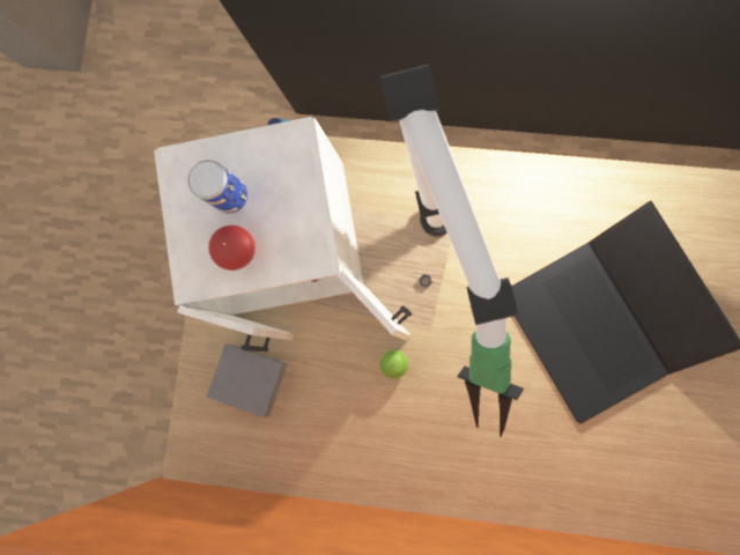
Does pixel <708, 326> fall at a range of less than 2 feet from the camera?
No.
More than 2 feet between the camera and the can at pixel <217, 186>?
Yes.
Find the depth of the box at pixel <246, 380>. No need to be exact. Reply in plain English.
The image puts the box at pixel <246, 380> at a depth of 5 feet.
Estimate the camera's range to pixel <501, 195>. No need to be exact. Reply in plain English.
The camera sees pixel <501, 195> at a depth of 5 feet.
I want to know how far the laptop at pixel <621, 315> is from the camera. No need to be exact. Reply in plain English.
The scene depth at the laptop at pixel <621, 315> is 5 feet.
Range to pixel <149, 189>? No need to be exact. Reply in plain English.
From where the picture was taken, pixel <149, 189> is about 8 feet away.
